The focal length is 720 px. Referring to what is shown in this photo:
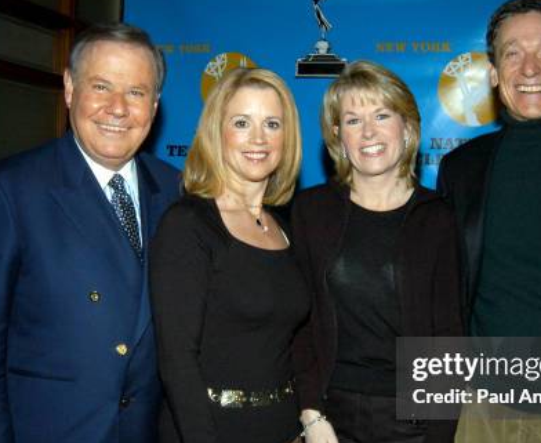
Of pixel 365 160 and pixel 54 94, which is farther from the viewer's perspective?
pixel 54 94

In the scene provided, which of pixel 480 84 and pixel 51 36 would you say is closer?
pixel 480 84

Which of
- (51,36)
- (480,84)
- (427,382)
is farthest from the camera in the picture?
(51,36)

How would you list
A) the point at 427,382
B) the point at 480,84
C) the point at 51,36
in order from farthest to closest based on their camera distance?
the point at 51,36 > the point at 480,84 > the point at 427,382

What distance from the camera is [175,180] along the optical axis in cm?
220

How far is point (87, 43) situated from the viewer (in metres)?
1.97

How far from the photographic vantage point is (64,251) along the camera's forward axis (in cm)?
181

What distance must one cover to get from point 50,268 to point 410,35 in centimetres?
214

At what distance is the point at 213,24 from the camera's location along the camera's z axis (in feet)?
11.4

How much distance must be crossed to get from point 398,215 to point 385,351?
383 mm

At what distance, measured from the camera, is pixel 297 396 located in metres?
1.92

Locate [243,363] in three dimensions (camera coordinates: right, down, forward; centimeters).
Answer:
(-7, 35, 176)

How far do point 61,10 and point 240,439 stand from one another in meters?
3.69

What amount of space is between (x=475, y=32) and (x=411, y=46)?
0.29m

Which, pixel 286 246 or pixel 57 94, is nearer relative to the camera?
pixel 286 246

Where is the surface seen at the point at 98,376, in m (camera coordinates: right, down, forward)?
(-0.43, 0.38, 1.81)

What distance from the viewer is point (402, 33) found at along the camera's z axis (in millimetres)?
3304

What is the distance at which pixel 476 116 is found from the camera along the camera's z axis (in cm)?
326

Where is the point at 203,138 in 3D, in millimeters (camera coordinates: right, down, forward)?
(-176, -218, 1951)

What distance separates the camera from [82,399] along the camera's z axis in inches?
71.2

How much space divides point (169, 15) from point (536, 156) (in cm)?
210

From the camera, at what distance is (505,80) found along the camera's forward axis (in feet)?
6.76

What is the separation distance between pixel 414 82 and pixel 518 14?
4.07 ft
